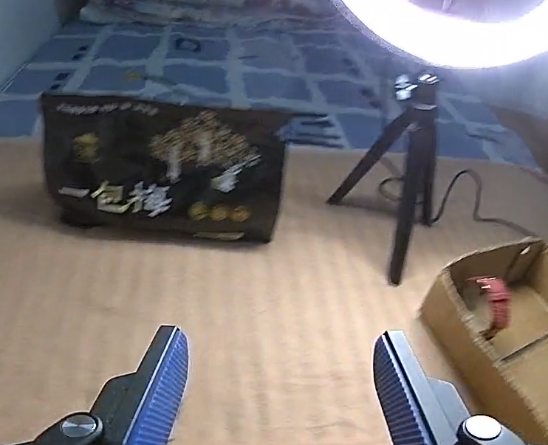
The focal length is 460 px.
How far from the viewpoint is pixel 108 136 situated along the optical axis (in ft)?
1.300

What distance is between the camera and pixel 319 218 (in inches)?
20.18

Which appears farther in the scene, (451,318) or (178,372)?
(451,318)

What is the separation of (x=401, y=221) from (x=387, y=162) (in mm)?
210

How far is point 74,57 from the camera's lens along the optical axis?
0.841 metres

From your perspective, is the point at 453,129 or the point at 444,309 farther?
the point at 453,129

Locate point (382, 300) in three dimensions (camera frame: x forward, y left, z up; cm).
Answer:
(42.9, -10.5, -7.6)

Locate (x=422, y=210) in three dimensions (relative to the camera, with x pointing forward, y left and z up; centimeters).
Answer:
(52.5, -17.8, 1.4)

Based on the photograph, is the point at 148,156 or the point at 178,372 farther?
the point at 148,156

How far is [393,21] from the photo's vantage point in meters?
0.343

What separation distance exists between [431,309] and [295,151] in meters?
0.307

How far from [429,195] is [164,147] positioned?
11.71 inches

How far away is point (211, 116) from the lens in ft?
1.264

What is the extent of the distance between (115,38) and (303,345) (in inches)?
33.73

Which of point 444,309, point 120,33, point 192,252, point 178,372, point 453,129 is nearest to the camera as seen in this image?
point 178,372

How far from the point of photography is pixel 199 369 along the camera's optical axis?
34.5 cm

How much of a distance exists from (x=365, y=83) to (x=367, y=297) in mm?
602

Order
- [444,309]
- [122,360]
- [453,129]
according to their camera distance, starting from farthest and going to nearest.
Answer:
1. [453,129]
2. [444,309]
3. [122,360]

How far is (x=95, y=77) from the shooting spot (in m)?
0.764

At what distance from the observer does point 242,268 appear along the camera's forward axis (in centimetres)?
43.6

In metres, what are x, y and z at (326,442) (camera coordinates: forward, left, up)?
(0.308, -0.038, -0.163)

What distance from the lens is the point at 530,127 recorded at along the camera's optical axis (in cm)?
175.5

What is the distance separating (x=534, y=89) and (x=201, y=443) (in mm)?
2123
